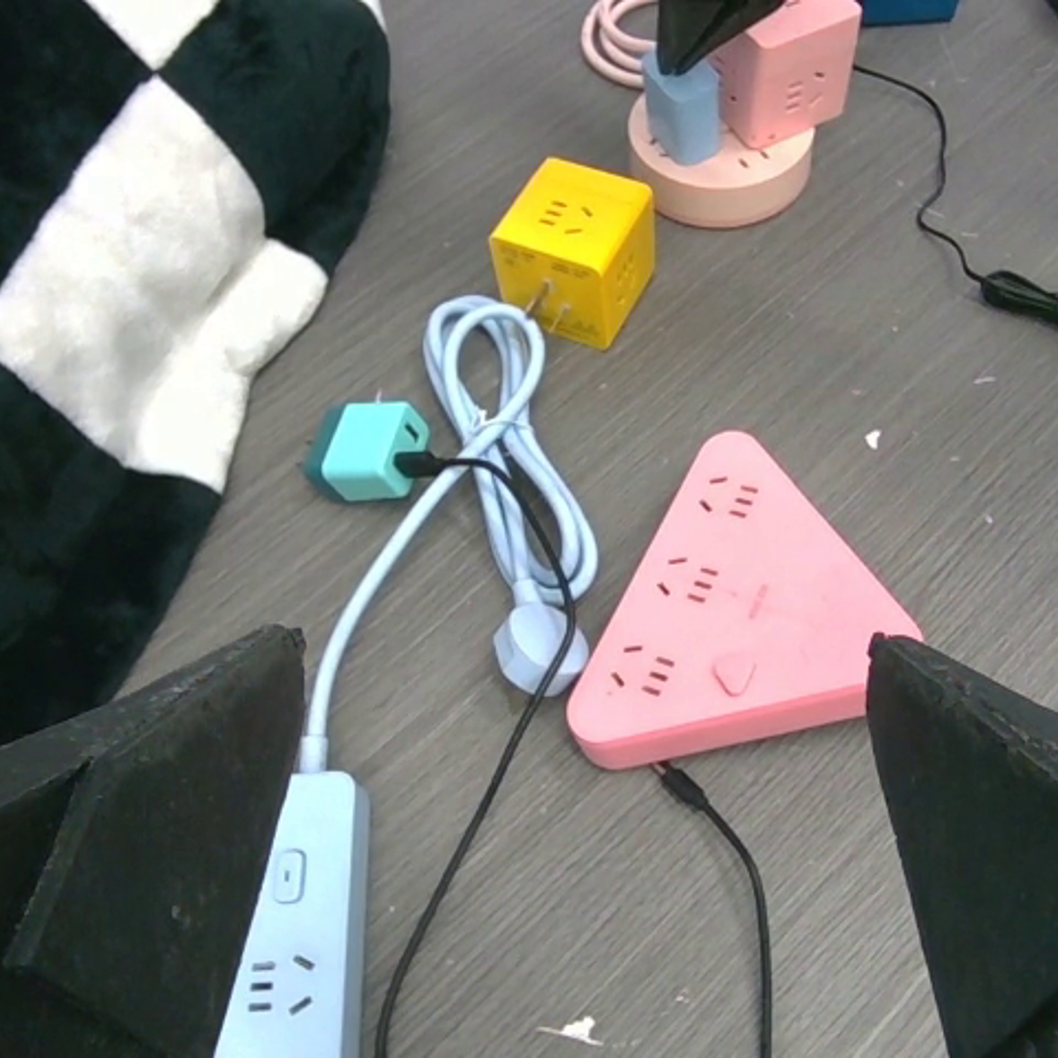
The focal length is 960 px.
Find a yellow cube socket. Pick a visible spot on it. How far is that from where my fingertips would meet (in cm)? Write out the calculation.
Where the fingertips would meet: at (583, 649), depth ~ 14.9 cm
Yellow cube socket: at (571, 247), depth ~ 43.3 cm
Forward = object depth - fingertip depth = 43.3 - 14.9 = 28.4 cm
Right of the fingertips ~ -1.0 cm
Down from the fingertips ~ -14.8 cm
Total distance = sqrt(forward**2 + right**2 + down**2) = sqrt(28.4**2 + (-1.0)**2 + (-14.8)**2) = 32.0 cm
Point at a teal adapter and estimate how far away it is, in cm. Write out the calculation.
Position in the image: (371, 448)
Edges: (365, 402), (365, 503)
Apparent span = 503 - 402 = 101 px
True span ~ 4.6 cm
Depth = focal length * true span / apparent span = 960 * 4.6 / 101 = 43.7 cm
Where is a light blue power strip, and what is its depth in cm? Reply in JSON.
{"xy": [300, 926], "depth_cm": 33.3}
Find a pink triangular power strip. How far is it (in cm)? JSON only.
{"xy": [743, 594], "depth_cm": 37.0}
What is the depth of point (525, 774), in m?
0.380
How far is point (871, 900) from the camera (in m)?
0.350
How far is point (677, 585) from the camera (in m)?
0.379
